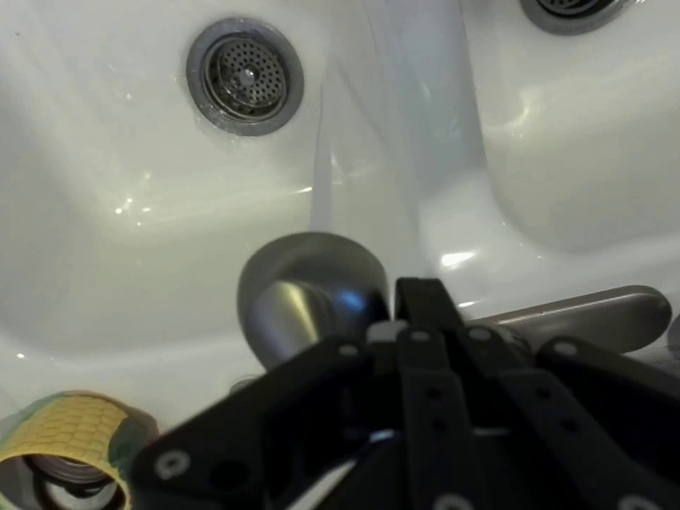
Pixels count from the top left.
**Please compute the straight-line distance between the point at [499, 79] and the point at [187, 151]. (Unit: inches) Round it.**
Straight line: 13 inches.

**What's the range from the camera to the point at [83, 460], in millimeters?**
Its depth is about 398 millimeters.

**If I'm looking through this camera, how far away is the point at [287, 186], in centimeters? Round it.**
Roughly 57 centimeters.

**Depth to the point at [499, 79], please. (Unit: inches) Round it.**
Somewhere near 20 inches.

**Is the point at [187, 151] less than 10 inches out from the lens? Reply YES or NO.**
NO

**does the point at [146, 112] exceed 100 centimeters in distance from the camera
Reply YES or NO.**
NO

